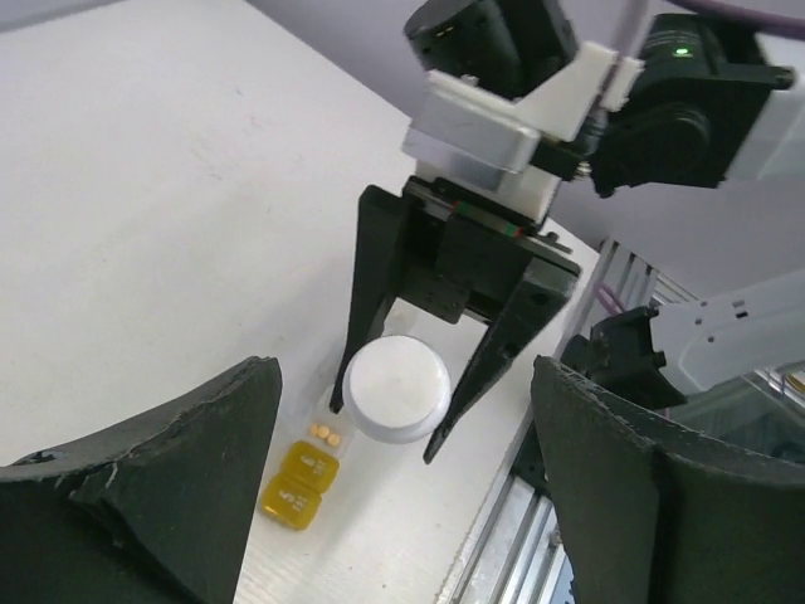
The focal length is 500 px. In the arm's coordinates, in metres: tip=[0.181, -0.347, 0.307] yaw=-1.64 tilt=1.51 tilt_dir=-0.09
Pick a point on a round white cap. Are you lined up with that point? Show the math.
Round white cap: at (395, 389)
Spot straight below the gripper: (273, 539)
Error right in the picture: about 0.016 m
Error up in the picture: about 0.020 m
Picture right, in the arm's axes = (cos(yaw), sin(yaw)) = (cos(-1.64), sin(-1.64)) = (-0.069, -0.998)
Picture up, in the arm's axes = (-sin(yaw), cos(yaw)) = (0.998, -0.069)
Move = error right * picture right + error up * picture up = 0.016 * (-0.069, -0.998) + 0.020 * (0.998, -0.069) = (0.019, -0.017) m
Target = tip + move = (0.181, -0.347) + (0.019, -0.017) = (0.200, -0.364) m
Length of the move = sqrt(0.019^2 + (-0.017)^2) = 0.025 m
Lined up (within 0.02 m)? 0.025 >= 0.02, so no
